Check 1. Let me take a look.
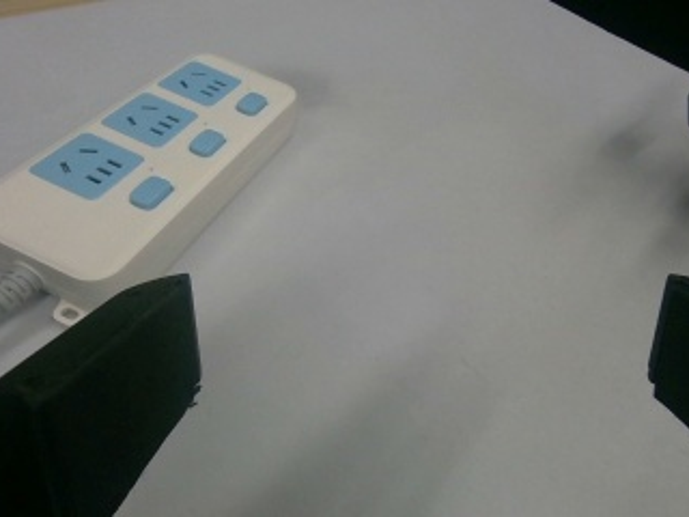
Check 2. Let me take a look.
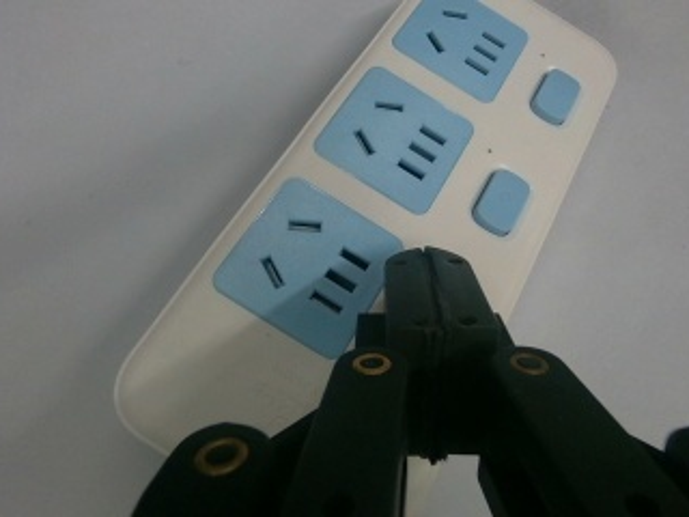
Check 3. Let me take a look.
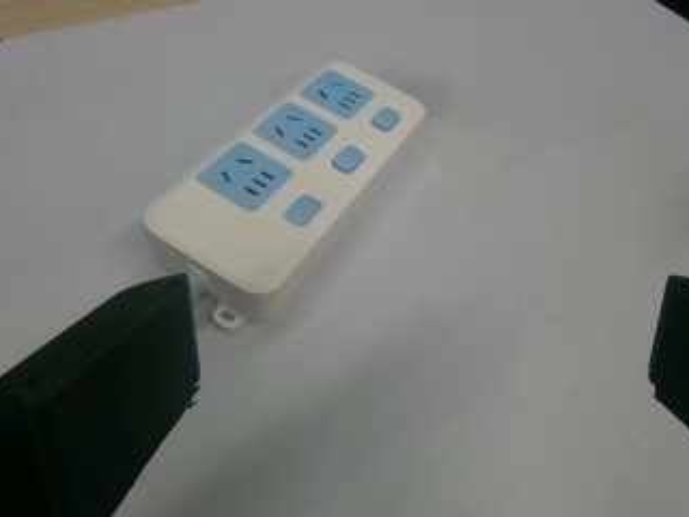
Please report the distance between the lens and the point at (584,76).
0.383 meters
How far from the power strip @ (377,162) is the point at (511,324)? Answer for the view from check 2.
0.069 meters
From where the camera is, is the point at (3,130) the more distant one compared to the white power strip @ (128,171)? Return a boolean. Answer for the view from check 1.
true
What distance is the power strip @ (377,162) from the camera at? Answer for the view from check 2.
0.121 meters
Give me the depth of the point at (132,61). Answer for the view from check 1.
0.321 meters
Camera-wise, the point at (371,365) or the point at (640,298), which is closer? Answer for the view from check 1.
the point at (371,365)
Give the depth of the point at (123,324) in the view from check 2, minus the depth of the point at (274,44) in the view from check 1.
-0.232 meters
